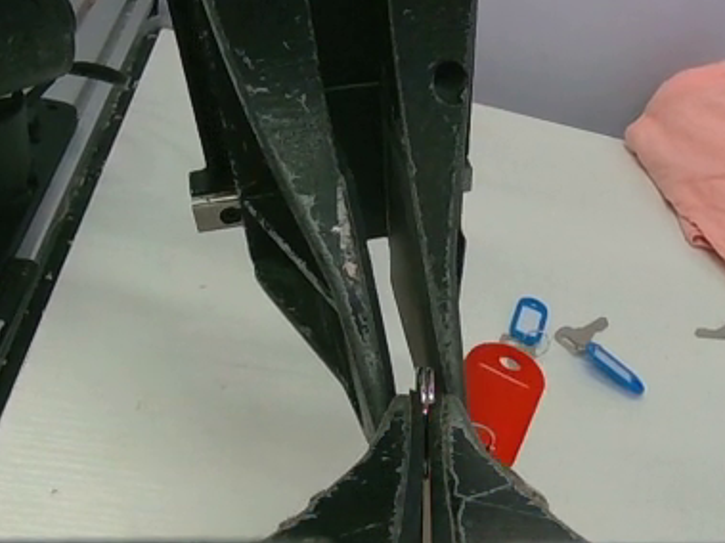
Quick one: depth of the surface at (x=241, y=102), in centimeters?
Depth: 15 cm.
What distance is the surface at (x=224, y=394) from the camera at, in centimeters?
Approximately 40 cm.
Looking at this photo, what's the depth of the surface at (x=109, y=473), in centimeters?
That's 35 cm.
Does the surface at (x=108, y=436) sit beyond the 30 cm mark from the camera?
Yes
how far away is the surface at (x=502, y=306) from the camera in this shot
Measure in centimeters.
Close to 50 cm.
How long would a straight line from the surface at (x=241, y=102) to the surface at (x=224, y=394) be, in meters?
Around 0.27 m, point to point.
